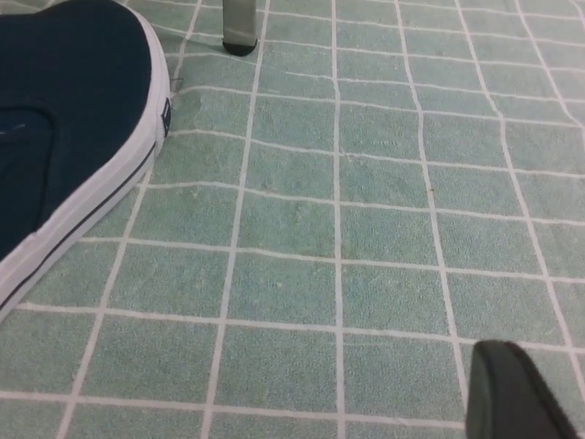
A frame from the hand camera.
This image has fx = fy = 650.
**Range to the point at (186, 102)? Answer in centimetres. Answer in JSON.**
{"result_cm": 37.6}

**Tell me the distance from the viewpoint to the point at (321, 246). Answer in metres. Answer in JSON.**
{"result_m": 0.302}

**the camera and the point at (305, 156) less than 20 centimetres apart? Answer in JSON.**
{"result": false}

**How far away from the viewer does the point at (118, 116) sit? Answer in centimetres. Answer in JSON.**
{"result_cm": 30.9}

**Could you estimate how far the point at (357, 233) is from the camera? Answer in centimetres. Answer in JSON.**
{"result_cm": 31.1}

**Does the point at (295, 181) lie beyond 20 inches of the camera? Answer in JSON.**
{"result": false}

